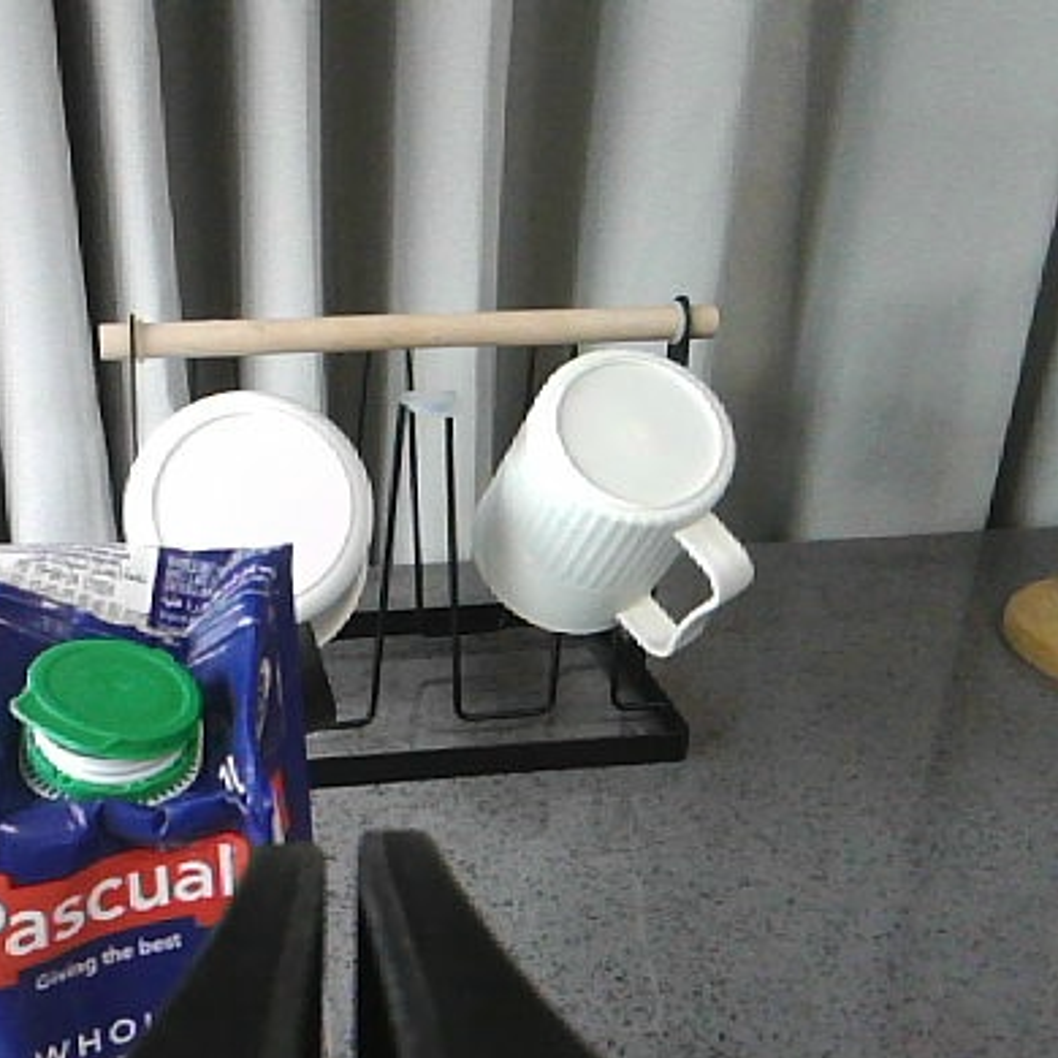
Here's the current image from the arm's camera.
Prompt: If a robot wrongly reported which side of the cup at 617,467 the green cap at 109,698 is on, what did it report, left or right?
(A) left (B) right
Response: B

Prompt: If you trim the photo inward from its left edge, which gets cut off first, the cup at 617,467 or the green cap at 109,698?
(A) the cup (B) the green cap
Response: B

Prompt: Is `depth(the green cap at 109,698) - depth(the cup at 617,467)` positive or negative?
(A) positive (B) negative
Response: B

